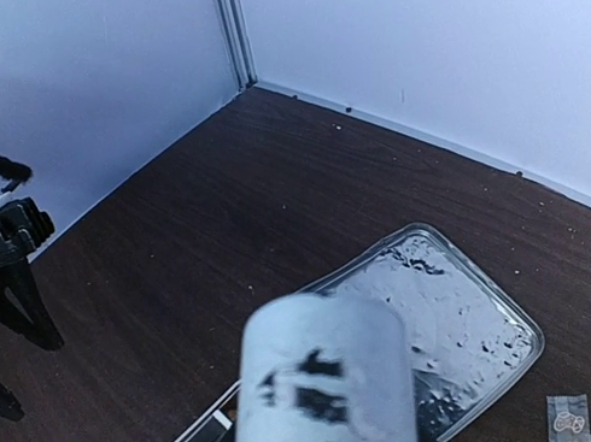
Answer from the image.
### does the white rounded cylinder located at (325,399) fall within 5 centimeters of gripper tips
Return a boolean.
true

